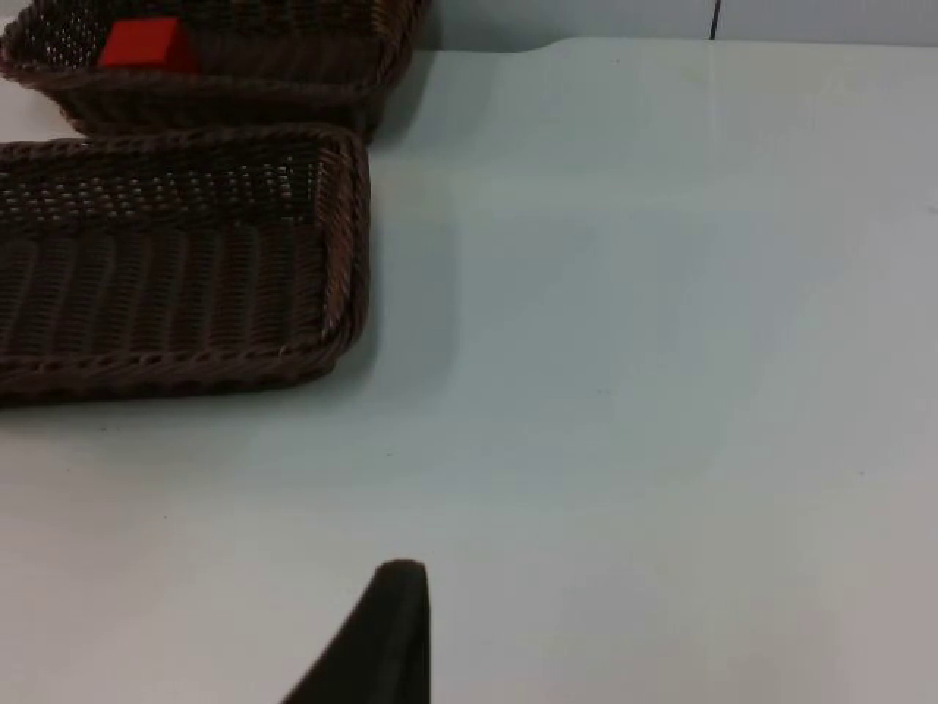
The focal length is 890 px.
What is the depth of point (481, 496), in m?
0.449
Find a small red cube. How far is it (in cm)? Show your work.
Position in the image: (151, 44)
Endpoints: (106, 45), (189, 45)
Size in pixels = 189 - 106 = 83 px
Real size ≈ 5.6 cm
Depth = focal length · real size / size in pixels = 890 · 5.6 / 83 = 60.0 cm
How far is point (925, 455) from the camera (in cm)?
45.5
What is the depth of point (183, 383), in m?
0.480
